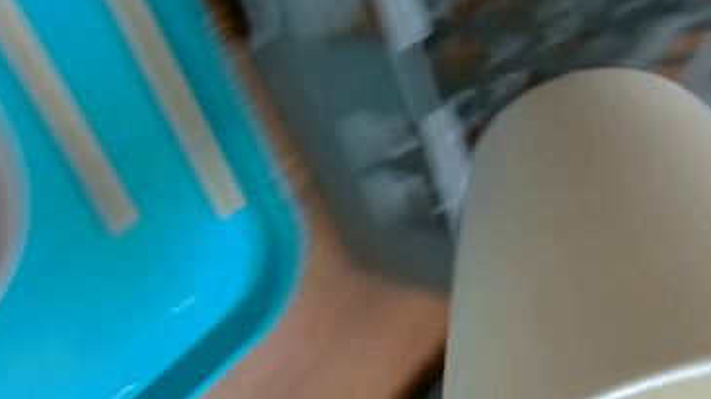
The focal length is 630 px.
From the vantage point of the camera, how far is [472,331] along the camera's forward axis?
0.285ft

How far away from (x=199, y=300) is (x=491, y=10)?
24.3 cm

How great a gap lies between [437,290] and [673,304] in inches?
10.60

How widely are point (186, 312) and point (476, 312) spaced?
239 millimetres

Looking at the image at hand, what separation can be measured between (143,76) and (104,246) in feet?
0.229

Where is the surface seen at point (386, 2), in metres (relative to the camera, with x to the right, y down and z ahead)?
(0.011, -0.068, 0.222)

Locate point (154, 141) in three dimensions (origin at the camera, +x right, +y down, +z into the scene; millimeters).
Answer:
(-81, -24, 277)

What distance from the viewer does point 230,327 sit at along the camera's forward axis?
1.043ft

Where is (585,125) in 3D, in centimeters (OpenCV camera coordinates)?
(3.9, -1.3, 10.4)

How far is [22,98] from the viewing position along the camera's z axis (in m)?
0.241

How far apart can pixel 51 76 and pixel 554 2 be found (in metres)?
0.306

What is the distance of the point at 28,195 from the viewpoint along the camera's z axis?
0.818 ft

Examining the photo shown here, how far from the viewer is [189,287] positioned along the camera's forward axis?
0.303 m

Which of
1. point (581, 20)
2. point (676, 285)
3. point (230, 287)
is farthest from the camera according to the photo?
point (581, 20)

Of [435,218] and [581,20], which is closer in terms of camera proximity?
[435,218]

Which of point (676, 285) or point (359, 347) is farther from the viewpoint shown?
point (359, 347)

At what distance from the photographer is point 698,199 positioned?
0.078m

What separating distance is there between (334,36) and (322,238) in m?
0.133

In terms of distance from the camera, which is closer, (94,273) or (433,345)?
(94,273)

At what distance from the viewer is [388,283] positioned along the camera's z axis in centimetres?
40.0

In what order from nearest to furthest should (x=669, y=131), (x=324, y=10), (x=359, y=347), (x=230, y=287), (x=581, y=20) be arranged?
(x=669, y=131) → (x=324, y=10) → (x=230, y=287) → (x=359, y=347) → (x=581, y=20)

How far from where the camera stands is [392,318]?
1.344 ft

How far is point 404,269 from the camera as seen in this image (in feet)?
1.105
